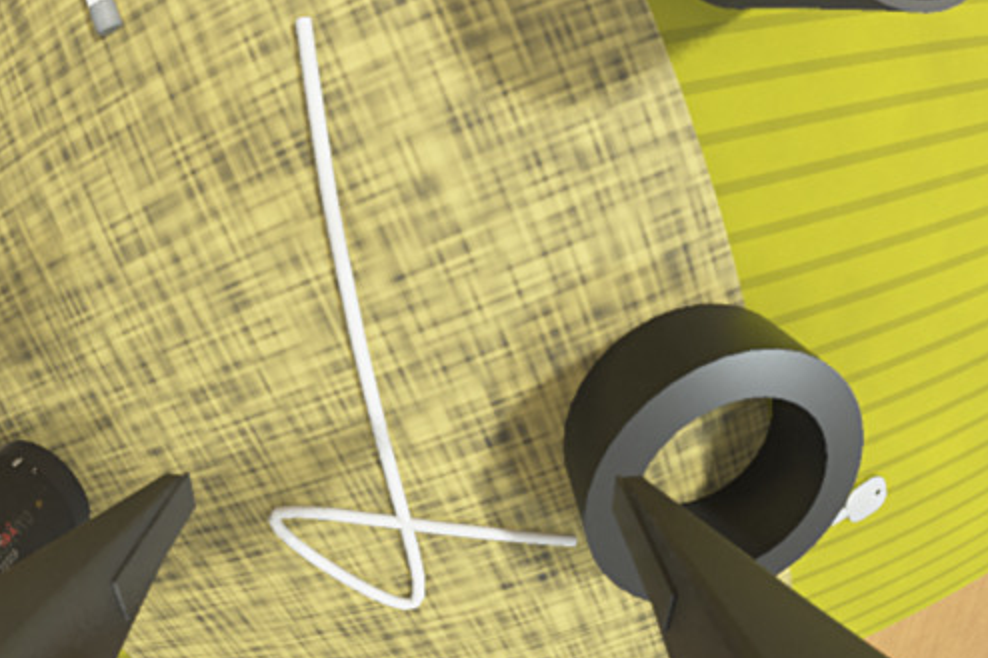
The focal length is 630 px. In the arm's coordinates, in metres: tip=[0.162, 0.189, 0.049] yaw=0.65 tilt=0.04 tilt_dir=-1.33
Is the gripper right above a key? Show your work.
Key: at (863, 499)
Where the gripper would land: (419, 341)
Error right in the picture ≈ 0.215 m
Error up in the picture ≈ -0.091 m
Picture right, in the arm's axes = (cos(yaw), sin(yaw)) = (cos(0.65), sin(0.65)) = (0.796, 0.605)
Picture up, in the arm's axes = (-sin(yaw), cos(yaw)) = (-0.605, 0.796)
Move = error right × picture right + error up × picture up = 0.215 × (0.796, 0.605) + (-0.091) × (-0.605, 0.796) = (0.226, 0.058) m
Goal = tip + move = (0.162, 0.189) + (0.226, 0.058) = (0.388, 0.247) m
Distance to move = √(0.226² + 0.058²) = 0.233 m
Lined up (within 0.02 m)? 0.233 ≥ 0.02, so no
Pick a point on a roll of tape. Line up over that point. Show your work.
Roll of tape: at (697, 379)
Where the gripper would land: (419, 341)
Error right in the picture ≈ 0.087 m
Error up in the picture ≈ 0.005 m (measured in the arm's xy plane; from this camera angle, the point appears below the landing spot)
Picture right, in the arm's axes = (cos(yaw), sin(yaw)) = (cos(0.65), sin(0.65)) = (0.796, 0.605)
Picture up, in the arm's axes = (-sin(yaw), cos(yaw)) = (-0.605, 0.796)
Move = error right × picture right + error up × picture up = 0.087 × (0.796, 0.605) + 0.005 × (-0.605, 0.796) = (0.066, 0.057) m
Goal = tip + move = (0.162, 0.189) + (0.066, 0.057) = (0.228, 0.246) m
Distance to move = √(0.066² + 0.057²) = 0.087 m
Lined up before moving (within 0.02 m)? 0.087 ≥ 0.02, so no
